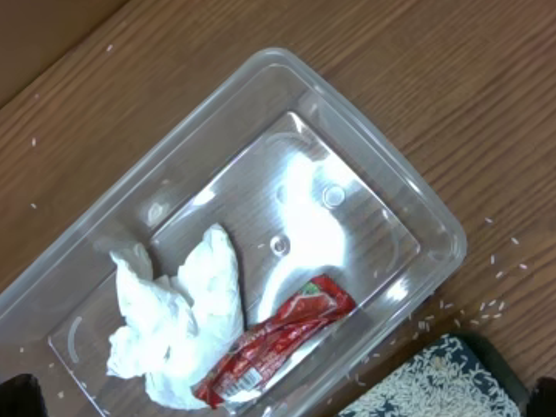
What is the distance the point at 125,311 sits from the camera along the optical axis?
0.365 m

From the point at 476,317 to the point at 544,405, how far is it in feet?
1.083

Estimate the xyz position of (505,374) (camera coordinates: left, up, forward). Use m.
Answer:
(-0.174, -0.127, 0.375)

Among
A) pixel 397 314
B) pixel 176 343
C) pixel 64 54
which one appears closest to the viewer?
pixel 397 314

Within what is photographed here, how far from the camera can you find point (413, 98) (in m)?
0.422

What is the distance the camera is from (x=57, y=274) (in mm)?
353

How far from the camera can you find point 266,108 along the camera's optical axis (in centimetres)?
38.8

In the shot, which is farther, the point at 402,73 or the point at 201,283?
the point at 402,73

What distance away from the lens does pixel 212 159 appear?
0.394m

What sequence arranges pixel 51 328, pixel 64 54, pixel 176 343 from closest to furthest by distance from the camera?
pixel 176 343 < pixel 51 328 < pixel 64 54

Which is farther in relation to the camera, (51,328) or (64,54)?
(64,54)

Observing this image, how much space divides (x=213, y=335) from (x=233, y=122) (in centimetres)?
16.3

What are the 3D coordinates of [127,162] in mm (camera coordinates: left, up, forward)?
(132, 40, 443)

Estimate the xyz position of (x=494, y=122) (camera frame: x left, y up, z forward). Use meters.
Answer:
(-0.179, 0.070, 0.411)

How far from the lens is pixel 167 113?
44.3 centimetres

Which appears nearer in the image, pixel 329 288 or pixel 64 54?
pixel 329 288

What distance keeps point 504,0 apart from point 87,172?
389 mm

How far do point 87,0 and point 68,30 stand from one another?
0.032 metres

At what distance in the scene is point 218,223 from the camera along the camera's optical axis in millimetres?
419

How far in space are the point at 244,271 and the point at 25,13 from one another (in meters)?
0.265

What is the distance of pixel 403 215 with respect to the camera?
1.296 feet

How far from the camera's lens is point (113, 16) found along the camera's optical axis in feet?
1.511

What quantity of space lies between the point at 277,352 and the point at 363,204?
0.443 ft
